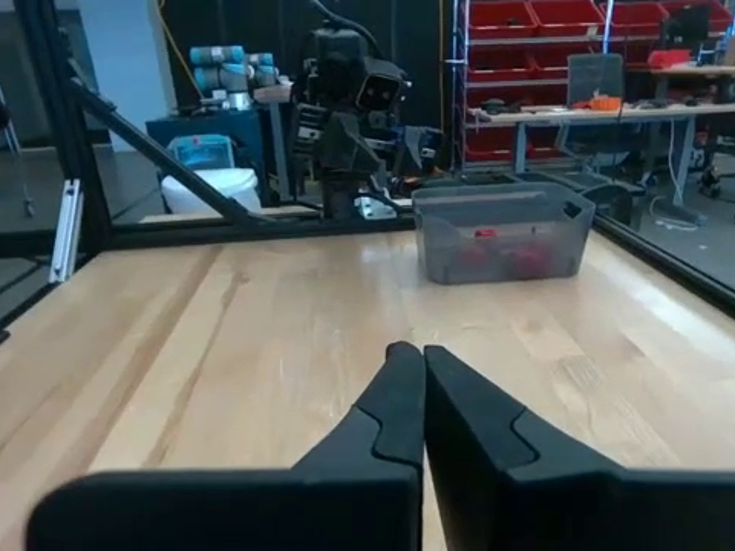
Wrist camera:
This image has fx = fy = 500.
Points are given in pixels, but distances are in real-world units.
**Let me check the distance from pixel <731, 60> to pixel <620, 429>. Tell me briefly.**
That's roughly 3.77 m.

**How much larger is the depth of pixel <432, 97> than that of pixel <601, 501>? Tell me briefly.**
Roughly 3.41 m farther from the camera.

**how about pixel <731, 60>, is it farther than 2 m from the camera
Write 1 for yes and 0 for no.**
1

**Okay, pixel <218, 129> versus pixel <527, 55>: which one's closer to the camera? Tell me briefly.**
Pixel <218, 129> is closest.

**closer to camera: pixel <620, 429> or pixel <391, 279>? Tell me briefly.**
Pixel <620, 429> is nearer the lens.

